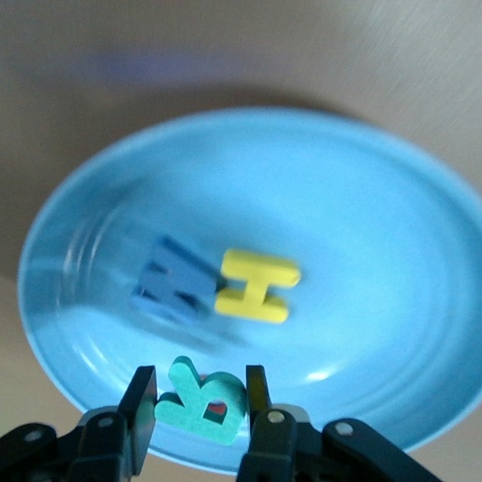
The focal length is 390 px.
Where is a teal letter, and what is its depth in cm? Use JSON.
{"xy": [202, 400], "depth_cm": 13.7}
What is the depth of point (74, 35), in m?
0.124
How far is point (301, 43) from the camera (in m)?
0.120
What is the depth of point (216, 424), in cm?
13.8
